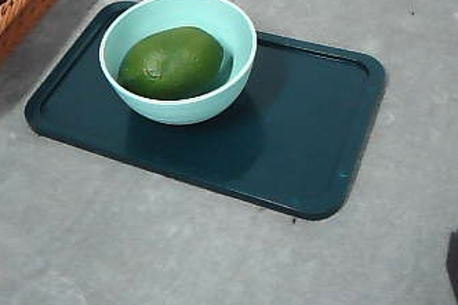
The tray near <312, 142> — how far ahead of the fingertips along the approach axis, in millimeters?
Close to 325 mm.
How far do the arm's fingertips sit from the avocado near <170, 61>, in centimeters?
The fingertips are 35.1 cm from the avocado near <170, 61>.
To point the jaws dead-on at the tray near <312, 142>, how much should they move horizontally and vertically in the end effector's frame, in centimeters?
Aligning the claw with the tray near <312, 142> in the end effector's frame takes 7.2 cm to the right and 12.8 cm down.
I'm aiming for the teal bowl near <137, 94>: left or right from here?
Left, that's it.
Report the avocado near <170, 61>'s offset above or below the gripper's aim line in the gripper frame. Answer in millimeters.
The gripper's vertical error to the avocado near <170, 61>, expressed in its own frame, is 69 mm down.
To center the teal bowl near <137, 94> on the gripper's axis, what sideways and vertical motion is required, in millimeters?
To center the teal bowl near <137, 94> on the tool axis, the gripper moves 61 mm to the left and 93 mm down.
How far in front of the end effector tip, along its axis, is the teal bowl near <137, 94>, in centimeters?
Still 33.5 cm.
